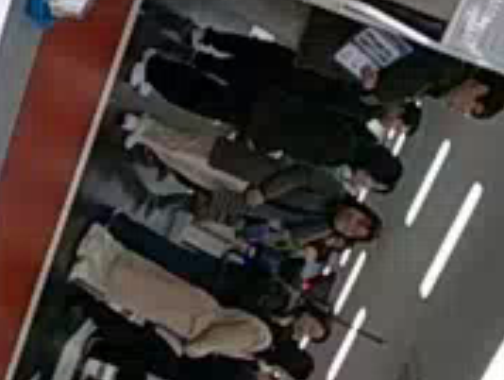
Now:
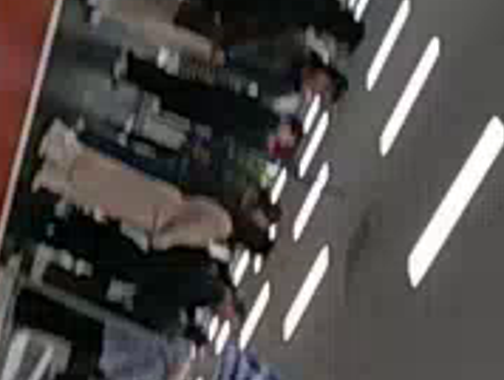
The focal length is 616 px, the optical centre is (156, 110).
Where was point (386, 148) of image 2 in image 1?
[426, 294]
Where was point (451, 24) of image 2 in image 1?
[494, 170]
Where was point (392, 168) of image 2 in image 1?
[434, 316]
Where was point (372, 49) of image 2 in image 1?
[410, 191]
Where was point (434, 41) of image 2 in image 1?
[476, 186]
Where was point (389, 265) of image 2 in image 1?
out of view
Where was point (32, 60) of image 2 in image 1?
[63, 185]
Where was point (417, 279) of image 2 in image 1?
out of view
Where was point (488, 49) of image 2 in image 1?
out of view
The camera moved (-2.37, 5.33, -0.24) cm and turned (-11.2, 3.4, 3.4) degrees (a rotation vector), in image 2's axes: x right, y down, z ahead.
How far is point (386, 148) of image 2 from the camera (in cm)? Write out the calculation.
Match in image 1: (426, 294)
Lens distortion: small
Corrected for the turn = (426, 294) rotated by (11.2, -3.4, -3.4) degrees = (381, 152)
Shift in x = 381 - 386 = -5 px, too small to triangulate
Depth by eye ~ 638.6 cm
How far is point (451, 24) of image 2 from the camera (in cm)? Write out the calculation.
Match in image 1: (494, 170)
Lens distortion: small
Corrected for the turn = (494, 170) rotated by (11.2, -3.4, -3.4) degrees = (448, 31)
Shift in y = 31 - 24 = 7 px, too small to triangulate
Depth by eye ~ 594.7 cm
